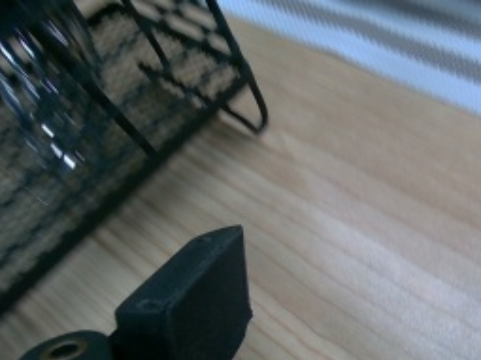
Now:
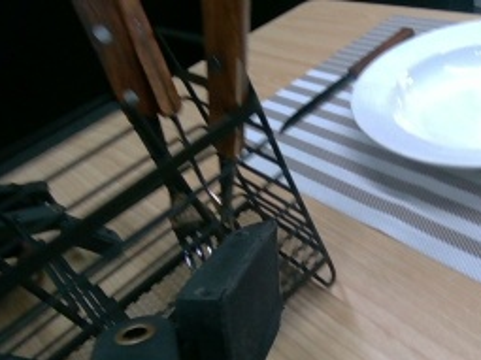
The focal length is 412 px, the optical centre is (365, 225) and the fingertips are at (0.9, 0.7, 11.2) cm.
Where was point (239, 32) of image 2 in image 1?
out of view
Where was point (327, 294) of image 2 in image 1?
[254, 144]
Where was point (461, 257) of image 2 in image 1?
[454, 85]
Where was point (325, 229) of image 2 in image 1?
[252, 55]
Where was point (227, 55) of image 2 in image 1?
out of view
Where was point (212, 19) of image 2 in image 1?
out of view
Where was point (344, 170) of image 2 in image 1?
out of view
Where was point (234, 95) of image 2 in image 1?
out of view
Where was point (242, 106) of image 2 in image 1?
out of view
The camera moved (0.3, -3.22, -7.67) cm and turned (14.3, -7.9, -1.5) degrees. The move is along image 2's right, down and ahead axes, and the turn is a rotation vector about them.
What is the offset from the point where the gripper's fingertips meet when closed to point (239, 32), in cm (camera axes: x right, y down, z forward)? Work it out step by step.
Match in image 1: out of view, so can't triangulate
Depth by eye ≈ 13.3 cm
Right of the camera = (x − centre x) × depth / focal length = (239 − 365) × 13.3 / 412 = -4.1 cm
Down from the camera = (y − centre y) × depth / focal length = (32 − 225) × 13.3 / 412 = -6.2 cm
Offset = (right, down, depth) − fingertips = (-4.1, -6.2, 13.3) − (0.9, 0.7, 11.2) = (-5.0, -6.9, 2.1) cm
If I closed now, would that point be between the fingertips? no
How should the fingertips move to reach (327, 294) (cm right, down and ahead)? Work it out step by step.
Match in image 1: (254, 144)
Lens distortion: small
Without the rotation = (254, 144) rotated by (-14.3, 7.9, 1.5) degrees = (315, 247)
Disparity in y = 247 − 294 = -47 px
Pixels from centre = 247 − 225 = 22 px
Depth = (focal length × move down − pixels from centre × move ahead) / disparity = (412 × (-3.22) − 22 × (-7.67)) / (-47) = (-1326.64 − (-168.74)) / (-47) = -1157.9 / (-47) = 24.6 cm
Right of the camera = (x − centre x) × depth / focal length = (327 − 365) × 24.6 / 412 = -2.3 cm
Down from the camera = (y − centre y) × depth / focal length = (294 − 225) × 24.6 / 412 = 4.1 cm
Offset = (right, down, depth) − fingertips = (-2.3, 4.1, 24.6) − (0.9, 0.7, 11.2) = (-3.2, 3.4, 13.4) cm
If I closed now, would that point be between the fingertips? no
